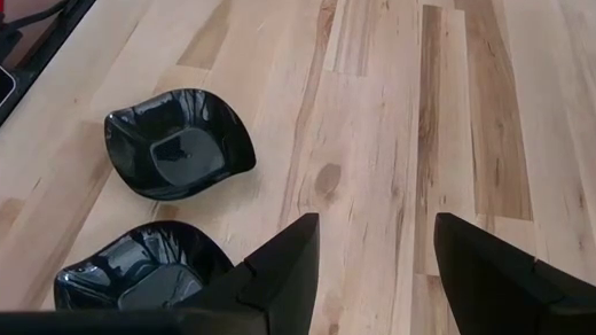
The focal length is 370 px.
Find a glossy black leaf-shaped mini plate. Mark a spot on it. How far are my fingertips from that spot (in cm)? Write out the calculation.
Where the fingertips would meet: at (383, 226), depth ≈ 10.9 cm
Glossy black leaf-shaped mini plate: at (178, 141), depth ≈ 27.8 cm
Forward = object depth − fingertip depth = 27.8 − 10.9 = 16.9 cm
Right of the fingertips ≈ -13.7 cm
Down from the fingertips ≈ -3.4 cm
Straight-line distance = √(forward² + right² + down²) = √(16.9² + (-13.7)² + (-3.4)²) = 22.0 cm
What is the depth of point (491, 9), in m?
0.39
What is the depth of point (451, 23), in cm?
37.7
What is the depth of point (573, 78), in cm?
35.0
